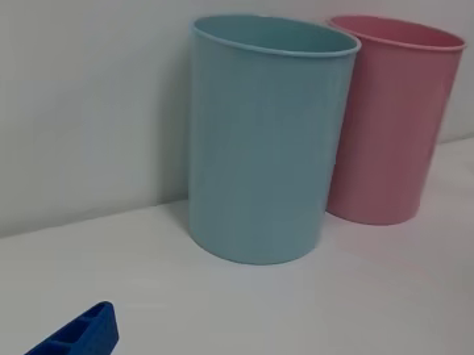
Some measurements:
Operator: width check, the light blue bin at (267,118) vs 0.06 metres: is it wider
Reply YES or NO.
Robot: YES
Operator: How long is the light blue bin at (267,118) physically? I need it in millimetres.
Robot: 263 millimetres
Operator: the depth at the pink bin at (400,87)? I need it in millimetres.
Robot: 541 millimetres
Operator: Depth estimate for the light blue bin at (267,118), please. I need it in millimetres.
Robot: 447 millimetres
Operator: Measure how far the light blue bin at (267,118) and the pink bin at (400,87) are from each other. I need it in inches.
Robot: 6.6 inches
